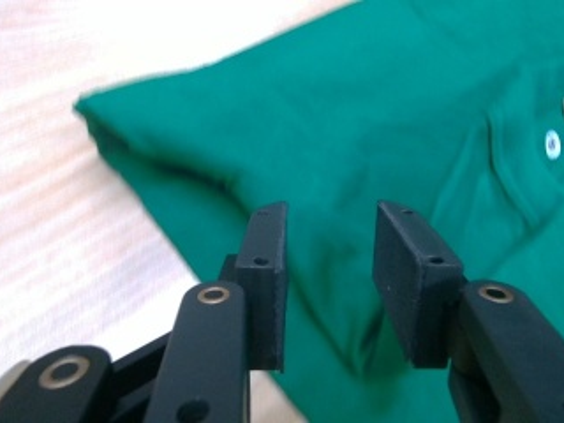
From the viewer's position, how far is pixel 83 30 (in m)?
0.209

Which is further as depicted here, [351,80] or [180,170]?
[351,80]

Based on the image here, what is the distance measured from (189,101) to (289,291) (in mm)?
89

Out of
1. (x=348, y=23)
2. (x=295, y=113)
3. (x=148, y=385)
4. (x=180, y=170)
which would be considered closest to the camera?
(x=148, y=385)

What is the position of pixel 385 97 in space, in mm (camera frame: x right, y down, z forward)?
(56, -61, 205)

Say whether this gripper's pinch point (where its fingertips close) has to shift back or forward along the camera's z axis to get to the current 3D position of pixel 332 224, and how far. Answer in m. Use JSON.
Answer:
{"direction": "forward", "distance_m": 0.045}

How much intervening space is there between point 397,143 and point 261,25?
110 mm

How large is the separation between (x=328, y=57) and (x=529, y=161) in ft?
0.392

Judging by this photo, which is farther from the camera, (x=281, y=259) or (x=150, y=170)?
(x=150, y=170)

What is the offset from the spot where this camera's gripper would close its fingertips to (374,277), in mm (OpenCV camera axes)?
(15, 12, 1)

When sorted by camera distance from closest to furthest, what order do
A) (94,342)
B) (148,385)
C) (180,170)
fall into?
(148,385)
(94,342)
(180,170)

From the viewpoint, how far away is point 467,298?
6.8 cm

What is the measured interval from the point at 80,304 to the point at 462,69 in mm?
231

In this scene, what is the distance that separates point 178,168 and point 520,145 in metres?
0.172

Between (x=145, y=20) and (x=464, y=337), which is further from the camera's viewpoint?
(x=145, y=20)

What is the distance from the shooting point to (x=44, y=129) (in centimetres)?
17.6

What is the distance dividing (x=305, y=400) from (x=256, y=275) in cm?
7.8

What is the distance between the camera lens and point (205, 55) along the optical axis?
21.0 centimetres

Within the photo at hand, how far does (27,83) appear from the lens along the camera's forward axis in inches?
7.38

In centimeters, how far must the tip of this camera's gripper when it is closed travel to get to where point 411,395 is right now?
6.9

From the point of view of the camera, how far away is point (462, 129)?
0.199m

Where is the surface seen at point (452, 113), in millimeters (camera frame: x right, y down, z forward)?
(93, -53, 205)

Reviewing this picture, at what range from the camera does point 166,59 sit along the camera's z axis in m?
0.206

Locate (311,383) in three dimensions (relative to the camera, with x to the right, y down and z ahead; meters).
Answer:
(0.010, 0.060, 0.134)

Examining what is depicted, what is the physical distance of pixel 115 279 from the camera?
0.480 ft

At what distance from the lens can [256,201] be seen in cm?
14.9

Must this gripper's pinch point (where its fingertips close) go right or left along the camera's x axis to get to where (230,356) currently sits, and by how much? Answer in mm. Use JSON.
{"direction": "left", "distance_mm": 20}
